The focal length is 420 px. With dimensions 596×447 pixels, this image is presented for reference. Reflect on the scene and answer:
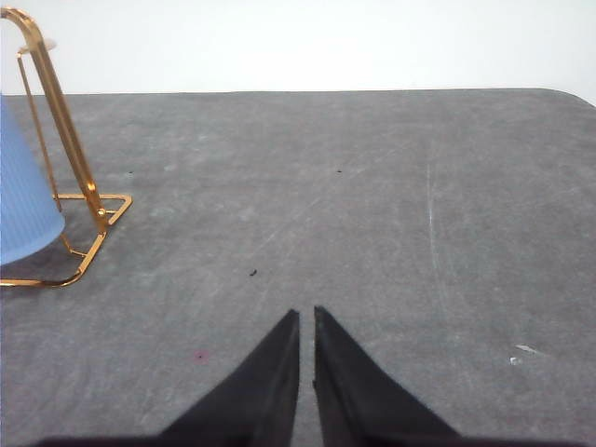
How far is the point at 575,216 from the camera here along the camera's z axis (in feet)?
1.202

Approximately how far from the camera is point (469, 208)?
1.252 feet

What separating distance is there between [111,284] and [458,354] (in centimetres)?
24.0

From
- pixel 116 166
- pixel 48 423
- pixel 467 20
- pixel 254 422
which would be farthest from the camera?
pixel 467 20

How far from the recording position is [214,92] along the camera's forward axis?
0.686m

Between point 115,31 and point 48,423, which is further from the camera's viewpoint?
point 115,31

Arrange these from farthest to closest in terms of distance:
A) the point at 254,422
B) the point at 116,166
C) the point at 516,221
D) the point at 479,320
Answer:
the point at 116,166 → the point at 516,221 → the point at 479,320 → the point at 254,422

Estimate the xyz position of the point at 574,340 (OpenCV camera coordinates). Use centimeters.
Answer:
(16.2, 7.1, 25.5)

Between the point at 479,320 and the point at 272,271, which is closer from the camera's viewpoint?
the point at 479,320

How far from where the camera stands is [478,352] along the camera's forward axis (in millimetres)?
250

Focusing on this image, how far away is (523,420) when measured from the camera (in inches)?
8.43

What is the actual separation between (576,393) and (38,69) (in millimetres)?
378

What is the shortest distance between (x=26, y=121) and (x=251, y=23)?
0.349 metres

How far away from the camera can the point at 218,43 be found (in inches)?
25.56

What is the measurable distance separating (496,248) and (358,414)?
0.296 meters

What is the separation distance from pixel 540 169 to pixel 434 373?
300 mm

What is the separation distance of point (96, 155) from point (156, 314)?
0.963 feet

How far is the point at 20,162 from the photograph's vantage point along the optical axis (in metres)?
0.263

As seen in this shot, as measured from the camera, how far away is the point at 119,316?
280 mm

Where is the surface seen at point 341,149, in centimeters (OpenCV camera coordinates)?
(4.1, -8.6, 49.5)

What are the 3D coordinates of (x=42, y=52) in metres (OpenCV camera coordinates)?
(-0.172, -0.111, 0.275)

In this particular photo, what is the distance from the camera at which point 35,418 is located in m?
0.219

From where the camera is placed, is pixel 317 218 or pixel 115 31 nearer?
pixel 317 218
